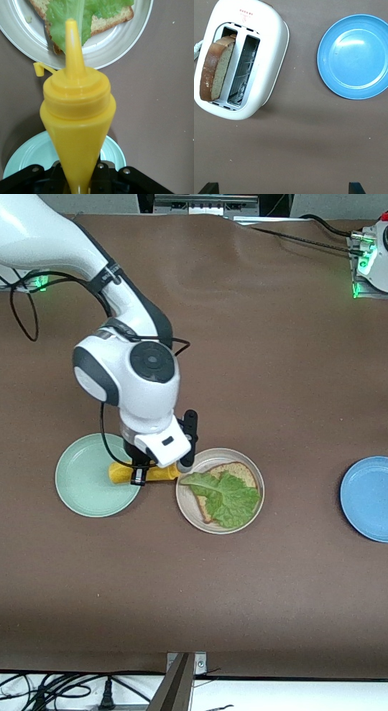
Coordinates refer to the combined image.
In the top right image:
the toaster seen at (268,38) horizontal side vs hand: Left
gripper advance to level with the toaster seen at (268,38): 23.1 cm
